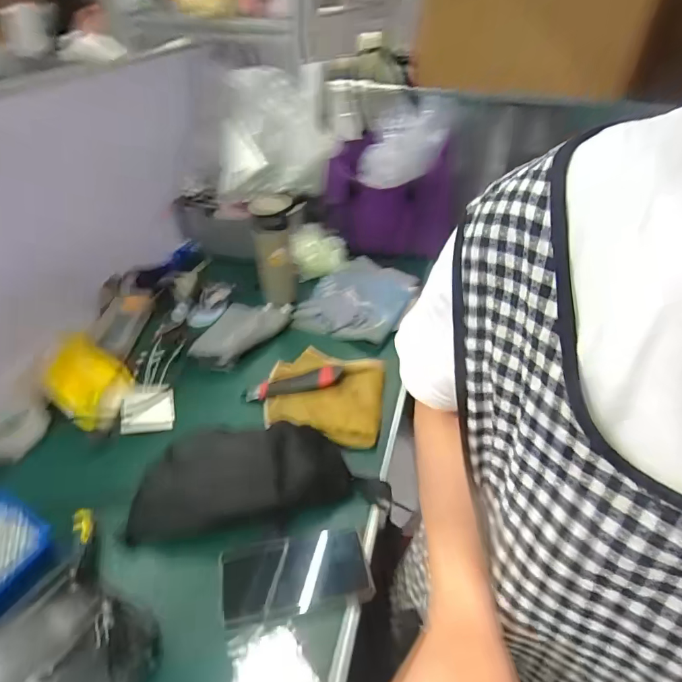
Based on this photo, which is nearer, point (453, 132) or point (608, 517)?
point (608, 517)

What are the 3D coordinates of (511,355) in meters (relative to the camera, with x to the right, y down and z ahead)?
(0.097, 0.008, 0.245)

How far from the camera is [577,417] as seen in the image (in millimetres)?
202

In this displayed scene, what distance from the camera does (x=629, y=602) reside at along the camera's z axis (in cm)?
20.7

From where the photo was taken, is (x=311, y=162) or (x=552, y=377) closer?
(x=552, y=377)

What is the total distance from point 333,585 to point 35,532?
0.340 m

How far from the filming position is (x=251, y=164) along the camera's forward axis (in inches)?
38.81

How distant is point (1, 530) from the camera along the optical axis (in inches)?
19.03

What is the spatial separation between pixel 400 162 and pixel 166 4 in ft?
2.377

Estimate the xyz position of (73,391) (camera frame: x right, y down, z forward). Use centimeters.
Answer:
(-39.4, 7.5, 63.8)

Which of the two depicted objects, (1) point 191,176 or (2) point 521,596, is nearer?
(2) point 521,596

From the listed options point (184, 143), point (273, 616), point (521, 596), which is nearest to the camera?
point (521, 596)

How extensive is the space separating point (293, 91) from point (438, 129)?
0.307 meters

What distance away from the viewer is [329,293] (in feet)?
2.975

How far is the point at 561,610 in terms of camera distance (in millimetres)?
231

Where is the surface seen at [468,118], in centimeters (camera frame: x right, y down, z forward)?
(26.5, -46.2, 89.6)

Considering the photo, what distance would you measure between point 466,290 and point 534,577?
0.165 m

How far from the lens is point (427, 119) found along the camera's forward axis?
883mm

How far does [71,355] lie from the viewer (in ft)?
2.187

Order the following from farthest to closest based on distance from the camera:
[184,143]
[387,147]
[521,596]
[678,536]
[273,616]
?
1. [184,143]
2. [387,147]
3. [273,616]
4. [521,596]
5. [678,536]

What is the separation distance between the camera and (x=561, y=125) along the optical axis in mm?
852

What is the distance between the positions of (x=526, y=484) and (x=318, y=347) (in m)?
0.566

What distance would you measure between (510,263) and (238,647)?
44.1 centimetres
